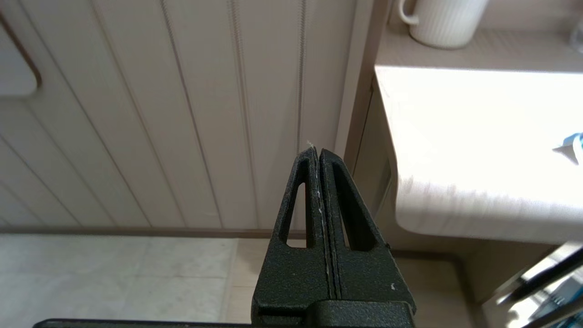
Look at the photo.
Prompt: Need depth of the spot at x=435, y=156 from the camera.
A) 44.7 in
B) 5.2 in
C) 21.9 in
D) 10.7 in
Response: D

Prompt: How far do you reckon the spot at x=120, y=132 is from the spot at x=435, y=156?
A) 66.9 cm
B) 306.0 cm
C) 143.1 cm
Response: A

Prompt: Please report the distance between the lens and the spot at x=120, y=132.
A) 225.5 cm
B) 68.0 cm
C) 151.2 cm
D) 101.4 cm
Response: B

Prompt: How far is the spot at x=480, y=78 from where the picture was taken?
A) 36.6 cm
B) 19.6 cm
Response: A

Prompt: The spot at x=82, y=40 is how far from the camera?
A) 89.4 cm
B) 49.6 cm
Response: B

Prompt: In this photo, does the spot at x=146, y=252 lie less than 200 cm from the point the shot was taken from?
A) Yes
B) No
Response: A

